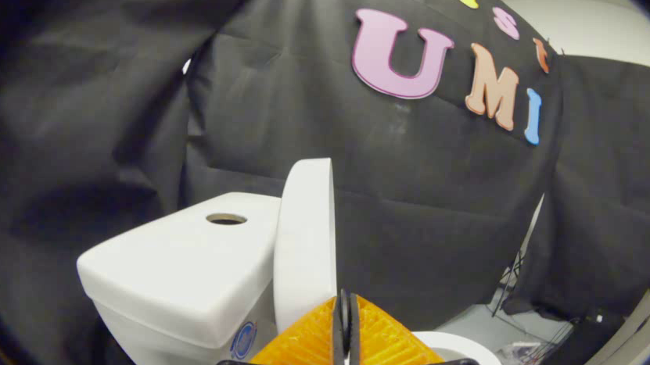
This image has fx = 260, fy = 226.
From where this photo was taken, how far away is the tank? Answer in a sentence.
Answer:
The picture puts the tank at a depth of 143 mm.
In this picture, how far from the camera is the surface at (147, 267)? Tell me briefly.
Answer:
The surface at (147, 267) sits 137 mm from the camera.
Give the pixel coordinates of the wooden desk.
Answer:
I'd need a view that shows the wooden desk, and this one doesn't.
Quick sanity check: the surface at (243, 347) more than 400 mm out from the camera? Write 1 for yes and 0 for no.
Answer:
0
